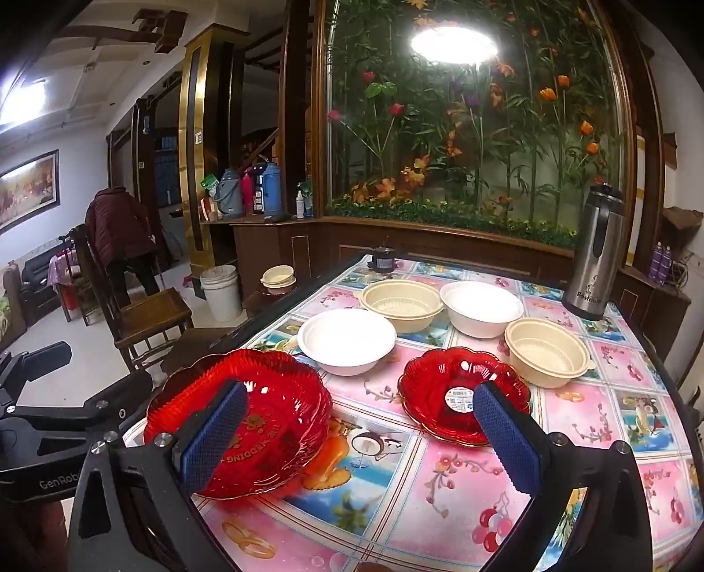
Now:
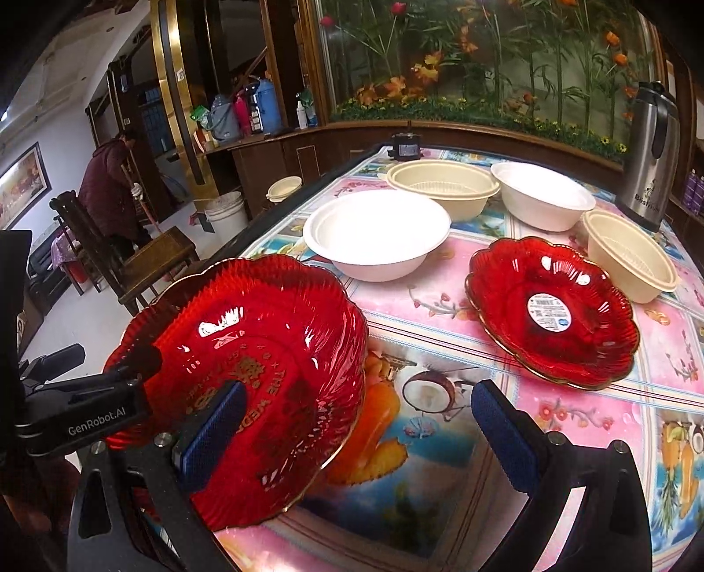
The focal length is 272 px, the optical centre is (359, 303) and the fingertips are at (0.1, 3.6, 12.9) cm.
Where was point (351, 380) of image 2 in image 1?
[321, 429]
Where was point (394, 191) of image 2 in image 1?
[362, 310]
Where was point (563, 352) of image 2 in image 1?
[466, 426]
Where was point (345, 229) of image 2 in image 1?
[326, 338]
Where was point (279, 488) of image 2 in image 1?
[268, 485]
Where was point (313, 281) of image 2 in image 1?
[302, 371]
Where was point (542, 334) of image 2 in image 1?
[452, 414]
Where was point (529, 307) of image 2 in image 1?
[446, 396]
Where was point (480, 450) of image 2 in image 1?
[396, 478]
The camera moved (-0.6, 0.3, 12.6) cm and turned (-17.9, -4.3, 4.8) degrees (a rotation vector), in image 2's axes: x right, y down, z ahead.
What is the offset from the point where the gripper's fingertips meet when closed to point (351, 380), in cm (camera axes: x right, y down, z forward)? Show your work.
Same point in image 1: (321, 429)
Lens distortion: too large to triangulate
Depth by eye ~ 14.1 cm
Right of the camera = (x - centre x) * depth / focal length = (351 - 359) * 14.1 / 272 = -0.4 cm
Down from the camera = (y - centre y) * depth / focal length = (380 - 303) * 14.1 / 272 = 4.0 cm
From the fingertips = (right, down, depth) - fingertips = (-0.4, 4.0, 14.1) - (0.1, 3.6, 12.9) = (-0.5, 0.4, 1.2) cm
If I closed now, would that point be between the fingertips? maybe
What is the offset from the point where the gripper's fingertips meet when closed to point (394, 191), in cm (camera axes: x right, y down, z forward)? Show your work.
Same point in image 1: (362, 310)
Lens distortion: too large to triangulate
Depth by eye ~ 27.8 cm
Right of the camera ~ 3.8 cm
Down from the camera ~ -12.2 cm
From the fingertips = (right, down, depth) - fingertips = (3.8, -12.2, 27.8) - (0.1, 3.6, 12.9) = (3.7, -15.8, 14.9) cm
If I closed now, would that point be between the fingertips? no
